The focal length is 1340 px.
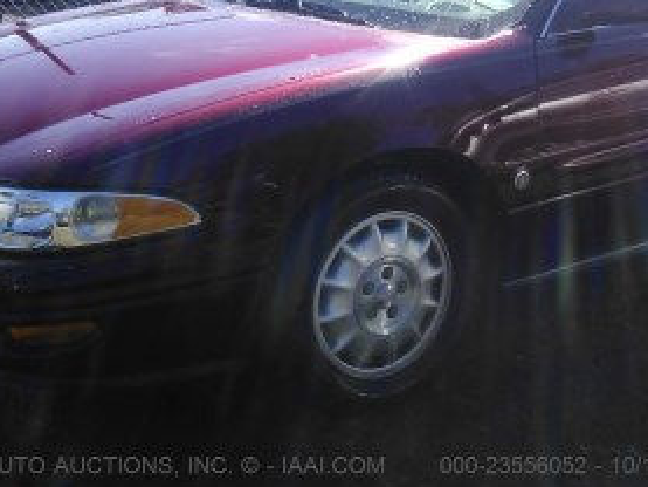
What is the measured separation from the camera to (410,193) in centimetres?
388

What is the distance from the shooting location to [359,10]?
4.43 meters

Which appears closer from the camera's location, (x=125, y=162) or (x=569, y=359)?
(x=125, y=162)

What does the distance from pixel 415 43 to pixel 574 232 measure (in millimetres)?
829

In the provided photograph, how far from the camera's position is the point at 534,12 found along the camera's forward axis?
165 inches

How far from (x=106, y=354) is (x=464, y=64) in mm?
1369

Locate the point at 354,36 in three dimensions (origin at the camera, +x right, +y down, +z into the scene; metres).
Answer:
(0.10, -0.65, 4.18)

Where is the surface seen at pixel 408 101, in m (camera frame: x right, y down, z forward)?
(0.24, -0.41, 3.86)

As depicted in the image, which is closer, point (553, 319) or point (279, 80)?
point (279, 80)

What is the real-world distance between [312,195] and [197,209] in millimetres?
348

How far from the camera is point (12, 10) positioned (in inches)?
473

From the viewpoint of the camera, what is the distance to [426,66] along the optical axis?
3.95 m

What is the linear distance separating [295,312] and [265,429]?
0.45 metres

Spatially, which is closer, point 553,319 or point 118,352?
point 118,352

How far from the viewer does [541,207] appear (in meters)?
4.21

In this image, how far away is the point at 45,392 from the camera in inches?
143

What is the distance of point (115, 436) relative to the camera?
3975 millimetres

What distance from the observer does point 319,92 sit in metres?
3.77

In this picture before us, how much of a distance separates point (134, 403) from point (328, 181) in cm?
97

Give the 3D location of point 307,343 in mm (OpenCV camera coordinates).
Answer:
(-44, 278, 3783)

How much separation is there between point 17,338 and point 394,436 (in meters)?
1.14
